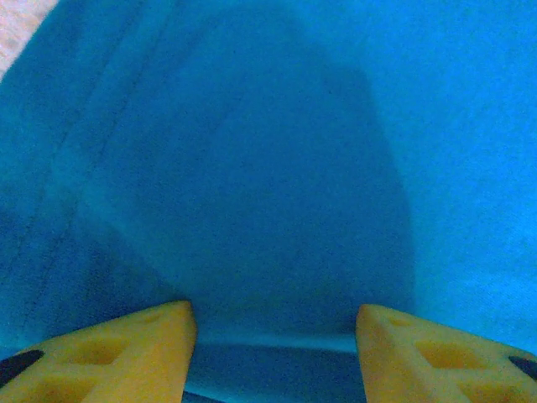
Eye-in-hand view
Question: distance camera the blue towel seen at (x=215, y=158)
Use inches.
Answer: 3.3

